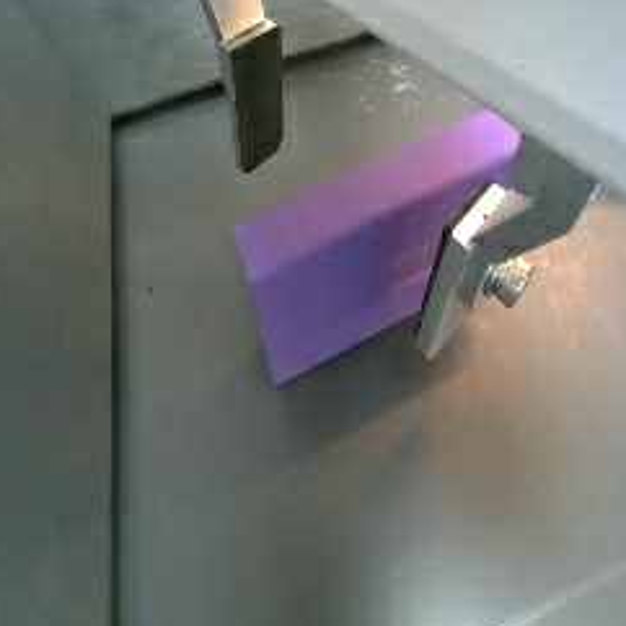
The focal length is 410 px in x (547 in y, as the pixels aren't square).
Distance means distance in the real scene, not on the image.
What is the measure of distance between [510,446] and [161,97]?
0.240 m

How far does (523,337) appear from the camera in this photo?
0.541 feet

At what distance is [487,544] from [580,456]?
0.141ft

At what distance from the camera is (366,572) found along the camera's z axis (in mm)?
131

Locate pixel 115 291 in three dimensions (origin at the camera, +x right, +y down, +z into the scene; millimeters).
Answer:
(-95, -8, 193)

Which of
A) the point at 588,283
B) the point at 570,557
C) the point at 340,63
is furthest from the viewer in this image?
the point at 340,63

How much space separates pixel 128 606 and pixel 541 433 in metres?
0.150

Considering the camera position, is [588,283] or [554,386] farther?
[588,283]

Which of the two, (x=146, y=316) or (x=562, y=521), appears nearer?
(x=562, y=521)

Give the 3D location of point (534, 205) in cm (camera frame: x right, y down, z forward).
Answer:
(5.0, -1.8, 9.1)

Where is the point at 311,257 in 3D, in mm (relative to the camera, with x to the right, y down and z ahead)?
(0, -13, 126)

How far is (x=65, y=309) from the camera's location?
0.527ft

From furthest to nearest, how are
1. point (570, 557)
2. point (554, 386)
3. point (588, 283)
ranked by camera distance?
point (588, 283) > point (554, 386) > point (570, 557)

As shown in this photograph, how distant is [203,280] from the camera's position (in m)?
0.191

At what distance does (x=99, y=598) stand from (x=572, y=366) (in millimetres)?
178

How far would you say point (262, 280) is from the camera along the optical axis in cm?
12.3

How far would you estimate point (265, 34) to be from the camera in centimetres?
13.3

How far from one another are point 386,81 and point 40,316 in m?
0.212

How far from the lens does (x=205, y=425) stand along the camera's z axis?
0.519 feet

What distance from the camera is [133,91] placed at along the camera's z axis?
0.814 ft

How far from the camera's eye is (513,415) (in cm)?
15.1

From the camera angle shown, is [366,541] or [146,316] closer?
[366,541]

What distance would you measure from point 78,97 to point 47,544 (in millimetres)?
191
